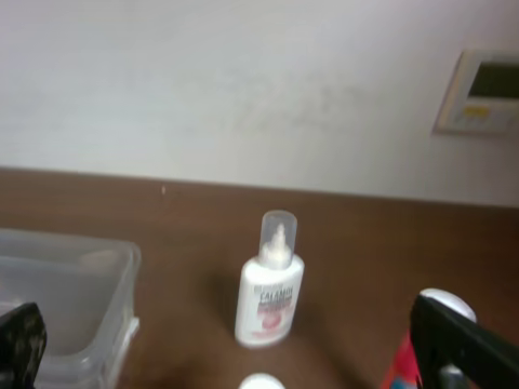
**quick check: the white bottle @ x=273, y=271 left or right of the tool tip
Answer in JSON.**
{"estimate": "right"}

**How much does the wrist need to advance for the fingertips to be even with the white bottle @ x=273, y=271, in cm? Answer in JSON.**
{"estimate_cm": 18.6}

